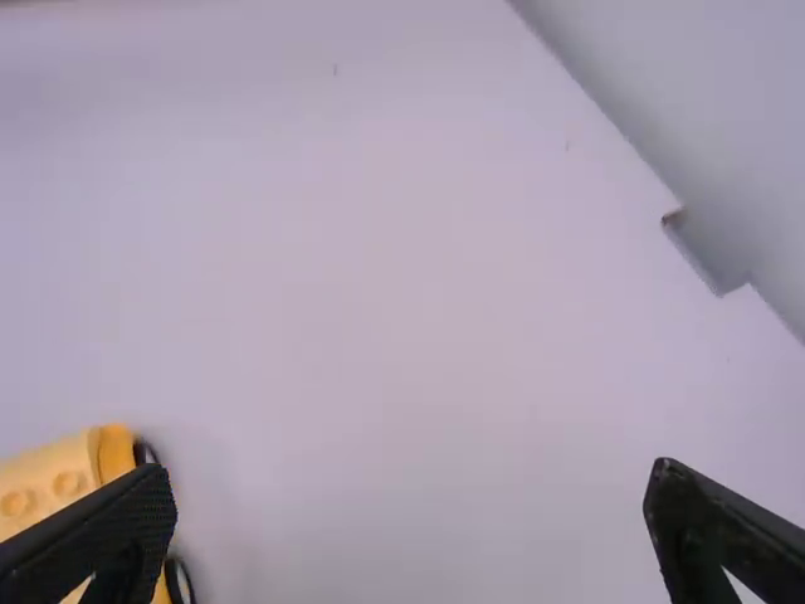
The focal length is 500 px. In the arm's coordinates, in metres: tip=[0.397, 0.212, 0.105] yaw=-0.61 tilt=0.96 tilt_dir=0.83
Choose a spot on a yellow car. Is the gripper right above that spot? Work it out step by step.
Yellow car: at (54, 475)
Spot straight below the gripper: (352, 536)
Gap right in the picture ≈ -0.111 m
Gap up in the picture ≈ 0.017 m
Picture right, in the arm's axes = (cos(yaw), sin(yaw)) = (cos(-0.61), sin(-0.61)) = (0.820, -0.573)
Picture up, in the arm's axes = (-sin(yaw), cos(yaw)) = (0.573, 0.820)
Move = gap right × picture right + gap up × picture up = -0.111 × (0.820, -0.573) + 0.017 × (0.573, 0.820) = (-0.081, 0.078) m
New position = tip + move = (0.397, 0.212) + (-0.081, 0.078) = (0.316, 0.290) m
Length of the move = √((-0.081)² + 0.078²) = 0.112 m
Lined up (within 0.02 m)? 0.112 ≥ 0.02, so no
